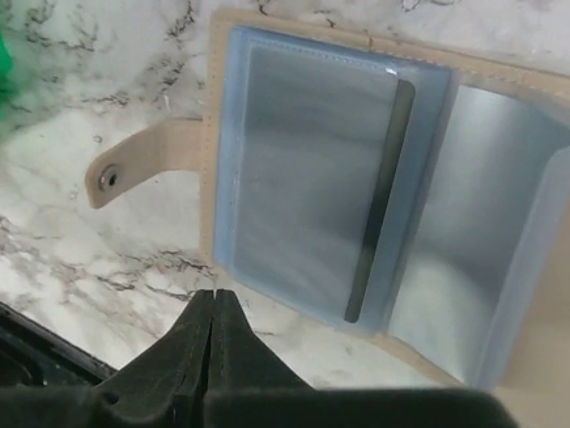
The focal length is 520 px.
depth of pixel (37, 304) relative to pixel (424, 79), how much more
Answer: 18.7 cm more distance.
How do pixel (17, 221) and pixel (439, 127) compare, which is closer to the camera?
Answer: Pixel (439, 127) is closer to the camera.
By how much does the camera's distance to pixel (128, 283) exceed its distance to pixel (543, 306)?
Answer: Close to 10.9 cm.
how far away is pixel (403, 3) from the camera in this shot
Answer: About 14.8 cm.
How much distance lies between pixel (439, 127) and pixel (17, 221), point to point?
Answer: The distance is about 26.3 cm.
